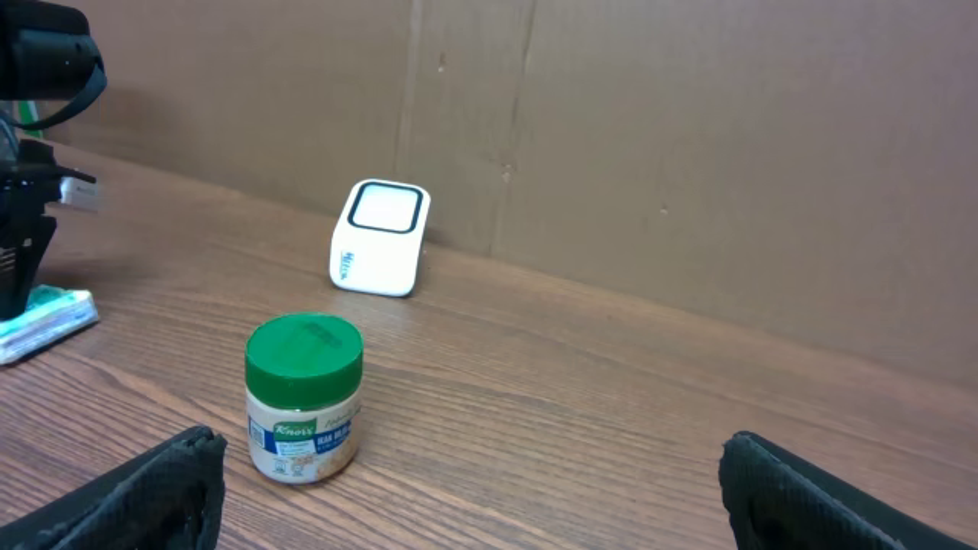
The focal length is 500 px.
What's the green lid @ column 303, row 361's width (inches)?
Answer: To grasp the green lid @ column 303, row 361, the gripper must open about 2.3 inches.
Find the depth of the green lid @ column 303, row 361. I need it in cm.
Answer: The camera is separated from the green lid @ column 303, row 361 by 26.7 centimetres.
